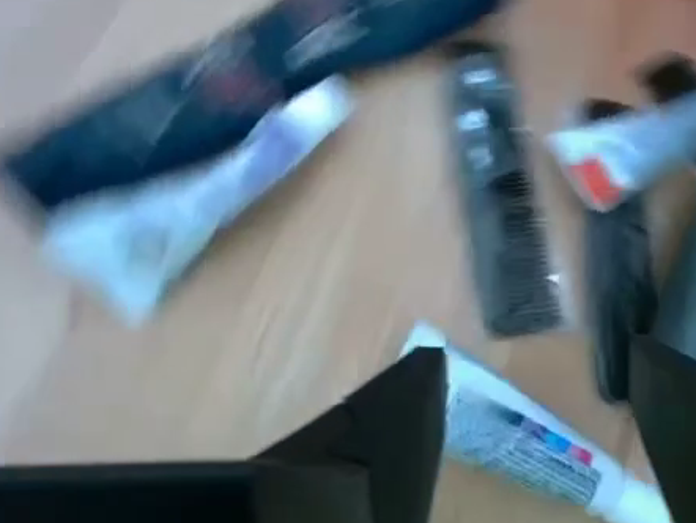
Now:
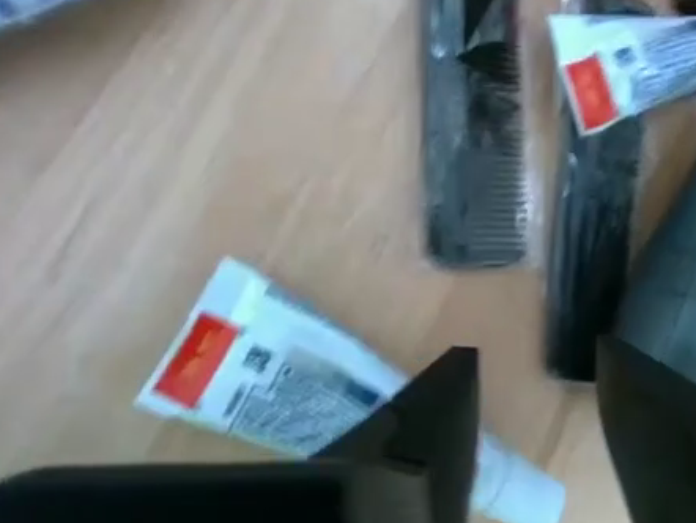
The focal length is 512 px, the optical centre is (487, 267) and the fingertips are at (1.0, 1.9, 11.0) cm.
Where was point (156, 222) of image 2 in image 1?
[307, 328]
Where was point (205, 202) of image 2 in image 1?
[336, 312]
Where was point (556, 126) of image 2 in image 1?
[575, 221]
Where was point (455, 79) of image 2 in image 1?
[488, 201]
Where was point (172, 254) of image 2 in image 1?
[318, 351]
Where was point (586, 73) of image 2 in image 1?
[587, 167]
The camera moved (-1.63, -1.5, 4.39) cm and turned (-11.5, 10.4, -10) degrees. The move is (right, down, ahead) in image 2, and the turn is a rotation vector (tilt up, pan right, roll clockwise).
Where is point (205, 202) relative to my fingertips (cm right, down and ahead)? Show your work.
In image 1: (336, 312)
Lens distortion: small
Corrected for the turn = (336, 312) rotated by (11.5, -10.4, 10) degrees = (230, 171)
Shift in y = 171 - 202 = -31 px
Pixels from centre = 171 - 267 = -96 px
Depth = (focal length * move down - pixels from centre * move ahead) / shift = (512 * (-1.5) - (-96) * 4.39) / (-31) = (-768 - (-421.44)) / (-31) = -346.56 / (-31) = 11.2 cm
Right of the camera = (x - centre x) * depth / focal length = (205 - 487) * 11.2 / 512 = -6.2 cm
Down from the camera = (y - centre y) * depth / focal length = (202 - 267) * 11.2 / 512 = -1.4 cm
From the fingertips = (right, down, depth) - fingertips = (-6.2, -1.4, 11.2) - (1.0, 1.9, 11.0) = (-7.2, -3.3, 0.2) cm
Would the fingertips close on that exact spot? no
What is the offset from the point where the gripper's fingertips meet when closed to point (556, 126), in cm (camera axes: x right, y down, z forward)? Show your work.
In image 1: (575, 221)
Lens distortion: small
Corrected for the turn = (575, 221) rotated by (11.5, -10.4, 10) degrees = (499, 124)
Shift in x = 499 - 556 = -57 px
Pixels from centre = 499 - 487 = 12 px
Depth = (focal length * move right - pixels from centre * move ahead) / shift = (512 * (-1.63) - 12 * 4.39) / (-57) = (-834.56 - 52.68) / (-57) = -887.24 / (-57) = 15.6 cm
Right of the camera = (x - centre x) * depth / focal length = (556 - 487) * 15.6 / 512 = 2.1 cm
Down from the camera = (y - centre y) * depth / focal length = (126 - 267) * 15.6 / 512 = -4.3 cm
From the fingertips = (right, down, depth) - fingertips = (2.1, -4.3, 15.6) - (1.0, 1.9, 11.0) = (1.1, -6.2, 4.6) cm
Would the fingertips close on that exact spot? no
